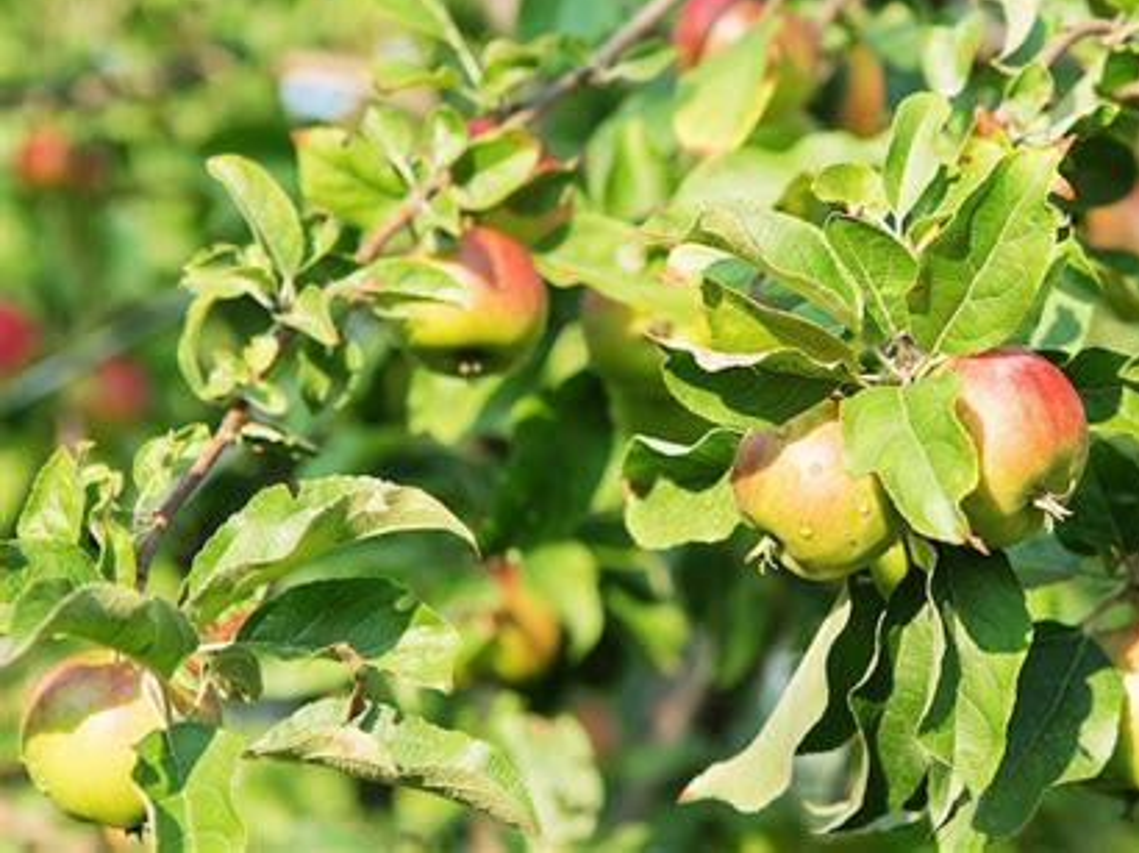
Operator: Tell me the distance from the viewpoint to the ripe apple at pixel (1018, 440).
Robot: 1.100 m
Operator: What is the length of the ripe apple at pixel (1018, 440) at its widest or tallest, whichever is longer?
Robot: 0.063 m
